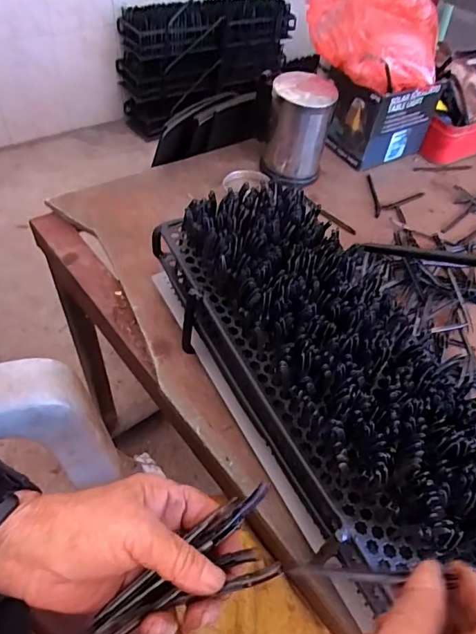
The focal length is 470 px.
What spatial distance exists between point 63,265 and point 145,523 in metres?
0.358

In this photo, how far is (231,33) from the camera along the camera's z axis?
1572 millimetres

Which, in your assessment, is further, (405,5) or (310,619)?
(405,5)

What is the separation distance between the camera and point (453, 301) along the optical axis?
52.0 centimetres

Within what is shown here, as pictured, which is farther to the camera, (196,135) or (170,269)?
(196,135)

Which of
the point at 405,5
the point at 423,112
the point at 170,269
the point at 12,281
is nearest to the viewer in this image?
the point at 170,269

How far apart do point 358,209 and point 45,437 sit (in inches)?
18.47

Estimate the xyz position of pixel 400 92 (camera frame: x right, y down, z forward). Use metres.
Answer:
(0.211, -0.289, 0.619)

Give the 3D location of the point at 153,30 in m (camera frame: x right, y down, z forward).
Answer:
(-0.235, -0.804, 1.386)

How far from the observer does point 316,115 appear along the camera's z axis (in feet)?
1.909

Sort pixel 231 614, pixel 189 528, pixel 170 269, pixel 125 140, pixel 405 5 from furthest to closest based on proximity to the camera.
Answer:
pixel 125 140 > pixel 405 5 > pixel 170 269 > pixel 231 614 > pixel 189 528

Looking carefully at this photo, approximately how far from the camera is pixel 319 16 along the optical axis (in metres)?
0.595

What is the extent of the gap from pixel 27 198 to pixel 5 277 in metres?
0.290

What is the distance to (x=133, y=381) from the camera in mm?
1059

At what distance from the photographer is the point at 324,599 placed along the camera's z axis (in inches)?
12.51

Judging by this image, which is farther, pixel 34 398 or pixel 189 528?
pixel 34 398

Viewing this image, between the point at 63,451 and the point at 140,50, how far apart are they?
1.387 m

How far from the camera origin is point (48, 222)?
0.566 m

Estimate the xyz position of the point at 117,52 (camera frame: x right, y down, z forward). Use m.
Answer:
(-0.365, -0.803, 1.498)

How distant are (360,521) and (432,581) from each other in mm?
88

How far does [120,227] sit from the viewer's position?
55.2 centimetres

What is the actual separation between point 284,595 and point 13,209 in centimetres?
126.1

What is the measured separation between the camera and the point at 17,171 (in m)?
1.509
